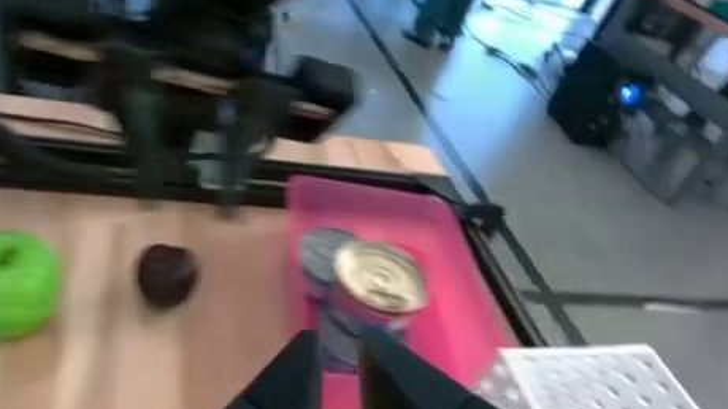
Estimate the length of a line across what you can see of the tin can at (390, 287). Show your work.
Physical span ≈ 8.2 cm
Edges: (335, 272), (427, 298)
Span in the image = sqrt((427 - 335)^2 + (298 - 272)^2) = 96 px
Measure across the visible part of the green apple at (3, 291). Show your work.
Physical span ≈ 8.0 cm
Edges: (3, 232), (3, 338)
Span in the image = 338 - 232 = 106 px
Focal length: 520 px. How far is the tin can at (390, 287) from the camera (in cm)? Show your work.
Distance from the camera = focal length * physical span / span in the image = 520 * 8.2 / 96 = 44.4 cm
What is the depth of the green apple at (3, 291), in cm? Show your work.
Distance from the camera = focal length * physical span / span in the image = 520 * 8.0 / 106 = 39.2 cm
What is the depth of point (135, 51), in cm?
24.8
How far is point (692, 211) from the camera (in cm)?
293.6
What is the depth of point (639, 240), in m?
2.557
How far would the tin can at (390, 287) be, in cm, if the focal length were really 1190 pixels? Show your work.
Distance from the camera = focal length * physical span / span in the image = 1190 * 8.2 / 96 = 101.6 cm
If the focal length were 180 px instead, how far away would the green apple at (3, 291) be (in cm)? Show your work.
Distance from the camera = focal length * physical span / span in the image = 180 * 8.0 / 106 = 13.6 cm
